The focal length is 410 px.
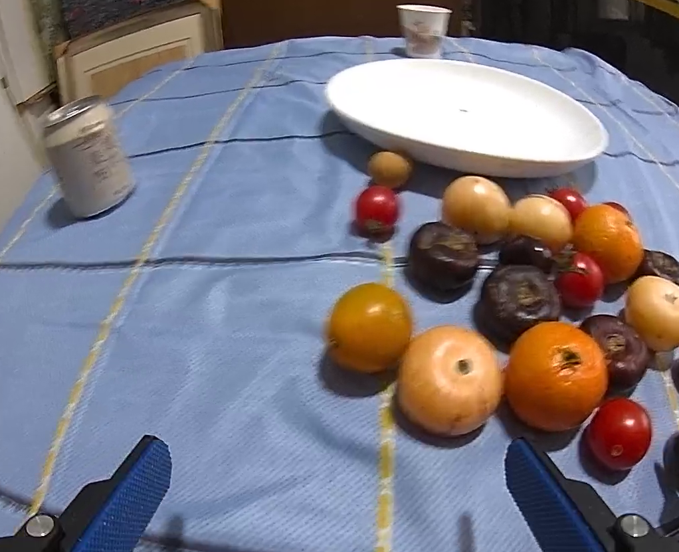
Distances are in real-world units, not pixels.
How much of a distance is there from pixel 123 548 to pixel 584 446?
0.173 metres

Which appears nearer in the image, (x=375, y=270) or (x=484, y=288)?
(x=484, y=288)

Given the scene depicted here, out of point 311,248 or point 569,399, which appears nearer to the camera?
point 569,399

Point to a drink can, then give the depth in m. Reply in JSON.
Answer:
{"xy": [87, 157], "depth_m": 0.257}

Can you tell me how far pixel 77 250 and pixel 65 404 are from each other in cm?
13.7

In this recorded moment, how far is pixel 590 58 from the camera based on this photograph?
60.0 centimetres

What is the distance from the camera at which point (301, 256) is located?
0.773 feet

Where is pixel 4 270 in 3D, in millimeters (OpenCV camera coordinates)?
(-270, -15, 249)

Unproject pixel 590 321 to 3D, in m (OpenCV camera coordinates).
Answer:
(0.121, 0.019, 0.169)

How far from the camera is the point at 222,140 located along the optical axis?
36.1cm

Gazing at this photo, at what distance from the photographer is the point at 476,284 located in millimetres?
214

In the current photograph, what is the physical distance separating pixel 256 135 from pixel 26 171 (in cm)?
131.7

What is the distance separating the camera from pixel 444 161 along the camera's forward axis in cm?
26.3

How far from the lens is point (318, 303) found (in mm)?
209

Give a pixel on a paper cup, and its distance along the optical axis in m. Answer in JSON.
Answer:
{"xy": [423, 29], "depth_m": 0.513}

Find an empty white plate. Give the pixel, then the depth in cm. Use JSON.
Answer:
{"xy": [466, 117], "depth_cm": 36.1}

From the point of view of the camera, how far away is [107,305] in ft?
0.715

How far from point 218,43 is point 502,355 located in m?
1.384

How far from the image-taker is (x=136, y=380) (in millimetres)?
179

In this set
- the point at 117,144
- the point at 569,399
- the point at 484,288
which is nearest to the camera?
the point at 569,399
